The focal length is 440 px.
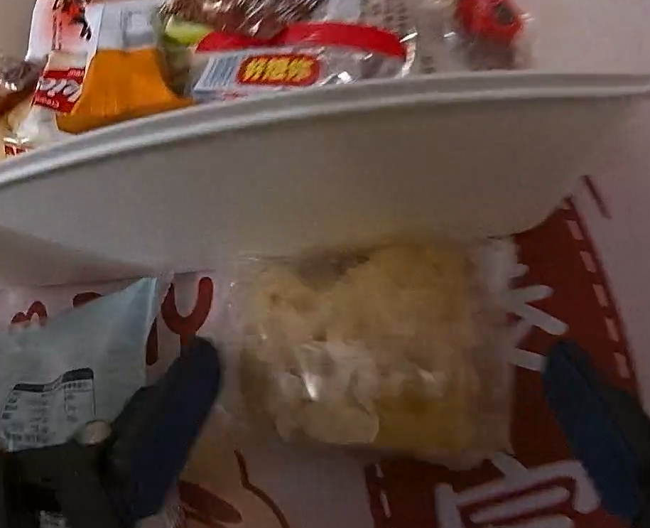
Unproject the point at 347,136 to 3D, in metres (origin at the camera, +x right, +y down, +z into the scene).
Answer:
(0.004, -0.024, 0.079)

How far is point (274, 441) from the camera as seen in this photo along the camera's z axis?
133mm

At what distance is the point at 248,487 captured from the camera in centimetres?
12.9

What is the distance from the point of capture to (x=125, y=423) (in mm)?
79

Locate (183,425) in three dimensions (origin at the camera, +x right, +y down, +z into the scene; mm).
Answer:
(-33, 37, 91)

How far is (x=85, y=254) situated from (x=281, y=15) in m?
0.11

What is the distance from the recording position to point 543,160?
90mm

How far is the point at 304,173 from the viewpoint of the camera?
3.64 inches

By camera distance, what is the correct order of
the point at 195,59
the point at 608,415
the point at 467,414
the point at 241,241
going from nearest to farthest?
the point at 608,415, the point at 467,414, the point at 241,241, the point at 195,59

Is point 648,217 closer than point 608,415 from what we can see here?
No

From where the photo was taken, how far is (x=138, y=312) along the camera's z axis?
5.29 inches

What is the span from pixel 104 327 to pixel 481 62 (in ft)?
0.52

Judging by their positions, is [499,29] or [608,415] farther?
[499,29]

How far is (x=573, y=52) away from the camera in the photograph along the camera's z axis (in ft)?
0.35

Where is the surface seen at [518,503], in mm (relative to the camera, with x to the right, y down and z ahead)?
(57, 77, 111)

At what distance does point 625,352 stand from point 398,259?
8.7 centimetres

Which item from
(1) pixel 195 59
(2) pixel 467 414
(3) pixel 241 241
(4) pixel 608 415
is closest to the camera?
(4) pixel 608 415

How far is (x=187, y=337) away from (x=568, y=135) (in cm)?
13.6

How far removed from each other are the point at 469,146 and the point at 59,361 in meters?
0.14

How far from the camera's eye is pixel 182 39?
0.567ft

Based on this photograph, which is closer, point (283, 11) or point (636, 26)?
point (636, 26)

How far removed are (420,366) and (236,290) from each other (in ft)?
0.24

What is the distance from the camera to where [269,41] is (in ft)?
0.46
